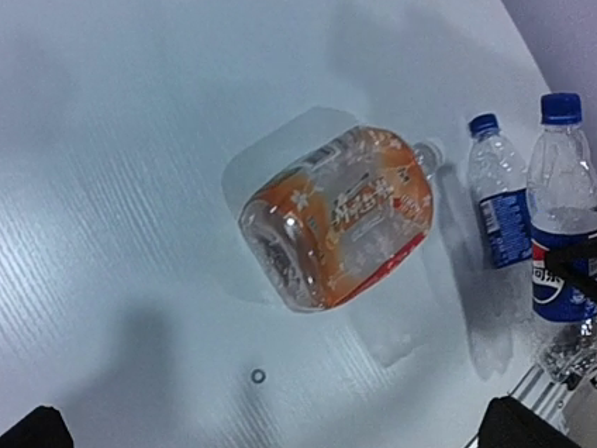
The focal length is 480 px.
(1) how far is the spot at (138, 241) from the spot at (441, 369) in real life
Solution: 31.4 cm
(2) is the spot at (340, 241) behind the spot at (441, 369) depth-wise
Write 1 for yes and 0 for no.
Solution: 0
(3) The spot at (193, 189) is how far from the camera?
Solution: 37.4 cm
(4) How far does the camera sit from the spot at (209, 414)?
Solution: 35.3 cm
(5) depth from camera for the spot at (138, 241)
Solution: 34.9 cm
(6) Depth estimate for the spot at (320, 361), please.
Solution: 40.1 cm
(7) Depth estimate for the spot at (195, 243), please.
Solution: 36.8 cm
